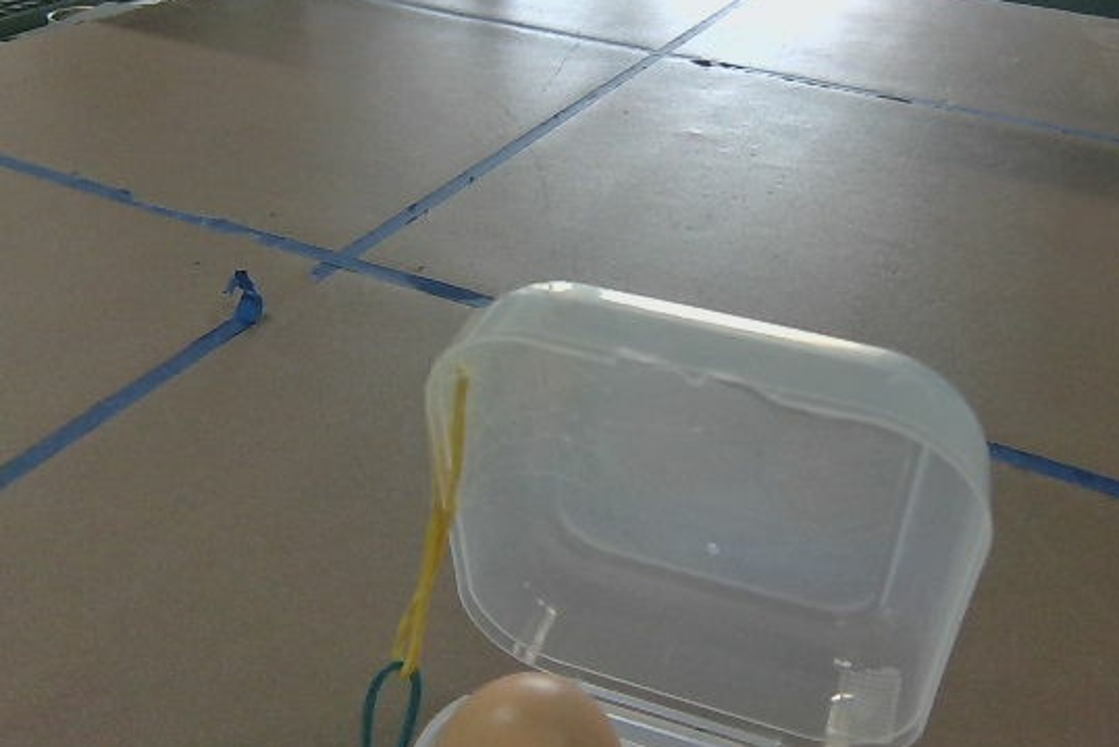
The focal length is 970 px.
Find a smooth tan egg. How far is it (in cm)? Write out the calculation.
Pixel: (529, 723)
Opposite edges: (444, 731), (612, 731)
Span in pixels = 612 - 444 = 168 px
Physical span ≈ 3.3 cm
Depth = focal length * physical span / span in pixels = 970 * 3.3 / 168 = 19.1 cm
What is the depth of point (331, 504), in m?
0.323
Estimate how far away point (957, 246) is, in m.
0.528
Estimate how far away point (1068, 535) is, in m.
0.336
